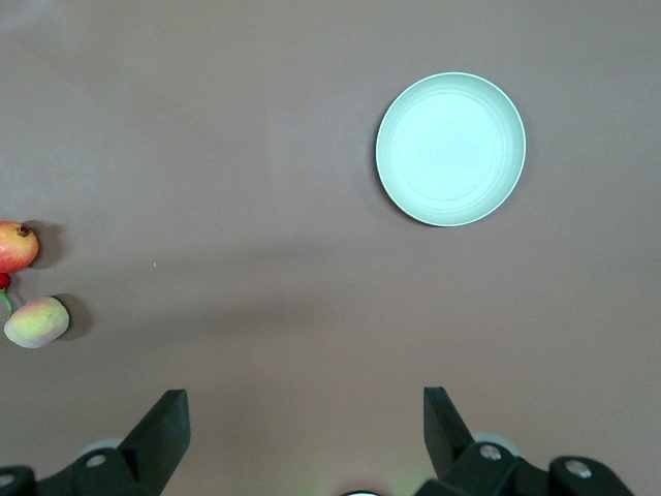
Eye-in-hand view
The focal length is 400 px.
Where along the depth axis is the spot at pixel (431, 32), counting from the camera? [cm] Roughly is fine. 59 centimetres
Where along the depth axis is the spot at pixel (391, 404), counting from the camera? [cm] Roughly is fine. 68 centimetres
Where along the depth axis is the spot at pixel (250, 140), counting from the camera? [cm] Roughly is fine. 62 centimetres
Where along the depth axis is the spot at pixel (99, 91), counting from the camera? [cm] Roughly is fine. 61 centimetres
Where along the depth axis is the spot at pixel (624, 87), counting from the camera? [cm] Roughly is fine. 60 centimetres
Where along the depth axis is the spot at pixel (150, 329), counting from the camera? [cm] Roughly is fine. 67 centimetres
